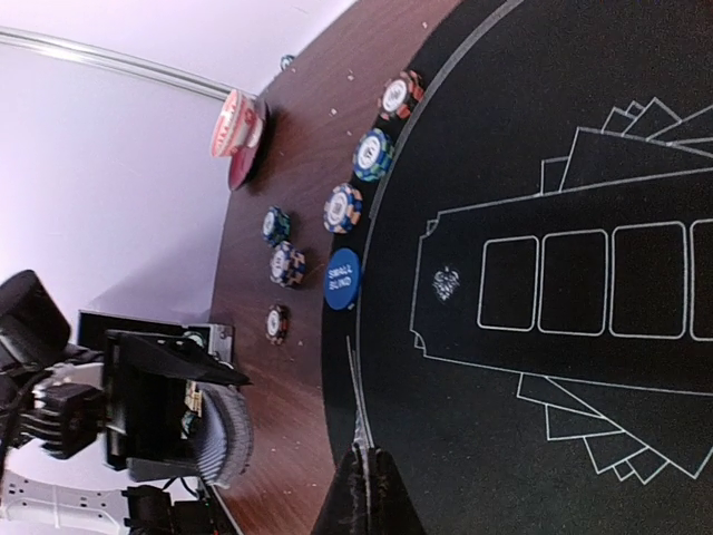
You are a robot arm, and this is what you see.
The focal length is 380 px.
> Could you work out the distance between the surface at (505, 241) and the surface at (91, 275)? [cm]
About 67.8 cm.
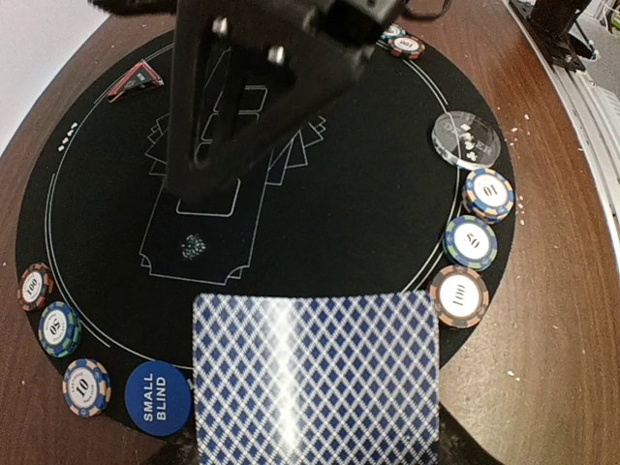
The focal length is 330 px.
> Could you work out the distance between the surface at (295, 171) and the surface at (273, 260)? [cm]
About 7.1 cm.
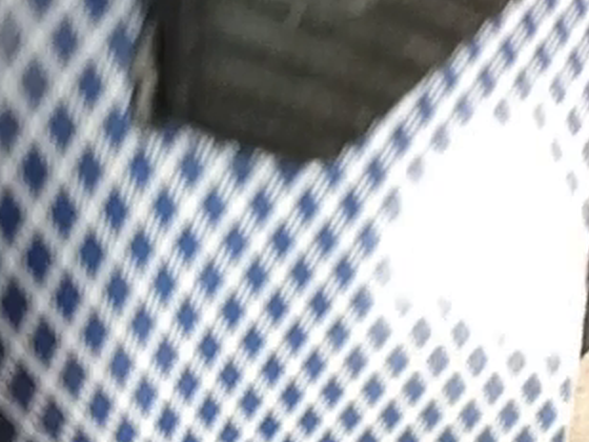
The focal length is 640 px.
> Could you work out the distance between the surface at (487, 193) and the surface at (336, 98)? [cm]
About 2.1 cm.
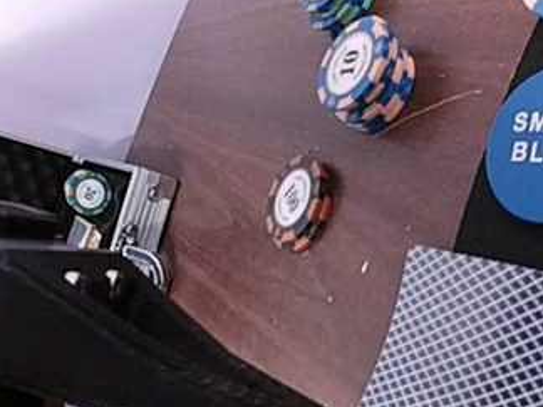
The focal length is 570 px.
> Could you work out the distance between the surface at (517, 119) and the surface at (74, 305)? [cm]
About 13.5 cm.
